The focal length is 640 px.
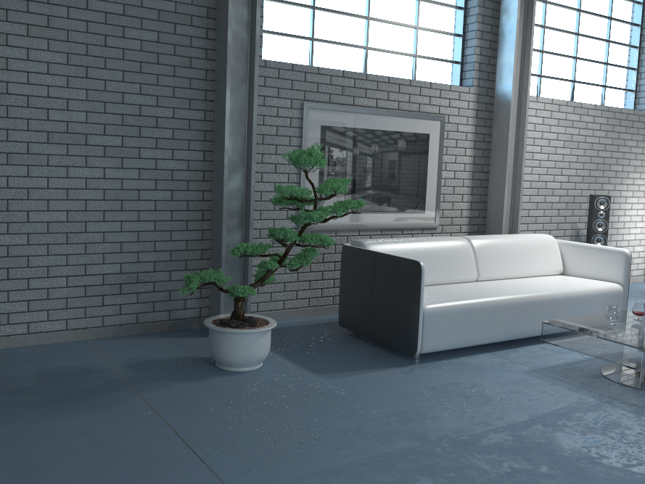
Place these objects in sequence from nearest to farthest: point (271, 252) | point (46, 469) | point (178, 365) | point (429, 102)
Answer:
point (46, 469)
point (178, 365)
point (271, 252)
point (429, 102)

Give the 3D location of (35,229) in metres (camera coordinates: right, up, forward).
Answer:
(-1.83, 0.08, 4.05)

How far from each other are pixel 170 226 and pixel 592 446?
2.97 m

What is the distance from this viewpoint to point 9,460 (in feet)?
8.43

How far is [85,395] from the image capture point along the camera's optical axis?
3311 millimetres

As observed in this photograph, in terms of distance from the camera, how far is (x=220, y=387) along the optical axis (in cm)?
351

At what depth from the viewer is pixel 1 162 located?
390cm

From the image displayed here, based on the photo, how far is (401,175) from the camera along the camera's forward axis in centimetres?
560

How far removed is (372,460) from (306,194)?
1.55 meters

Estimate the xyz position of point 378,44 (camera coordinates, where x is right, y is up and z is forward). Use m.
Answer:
(0.48, 1.71, 5.56)

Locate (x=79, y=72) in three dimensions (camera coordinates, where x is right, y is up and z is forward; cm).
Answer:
(-156, 109, 408)

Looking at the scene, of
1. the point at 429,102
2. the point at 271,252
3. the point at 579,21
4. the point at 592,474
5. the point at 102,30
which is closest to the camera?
the point at 592,474

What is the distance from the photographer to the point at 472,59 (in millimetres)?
5956

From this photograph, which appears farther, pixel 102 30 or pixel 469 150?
pixel 469 150

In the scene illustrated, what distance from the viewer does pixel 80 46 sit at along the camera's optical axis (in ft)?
13.3

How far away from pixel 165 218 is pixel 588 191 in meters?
4.77

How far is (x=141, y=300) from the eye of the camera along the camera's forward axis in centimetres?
449

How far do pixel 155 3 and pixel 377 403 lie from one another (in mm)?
2970

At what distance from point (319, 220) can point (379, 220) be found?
1.88m

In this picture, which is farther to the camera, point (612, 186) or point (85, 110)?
point (612, 186)

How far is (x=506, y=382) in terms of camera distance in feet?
12.6

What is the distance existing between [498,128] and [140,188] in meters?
3.35
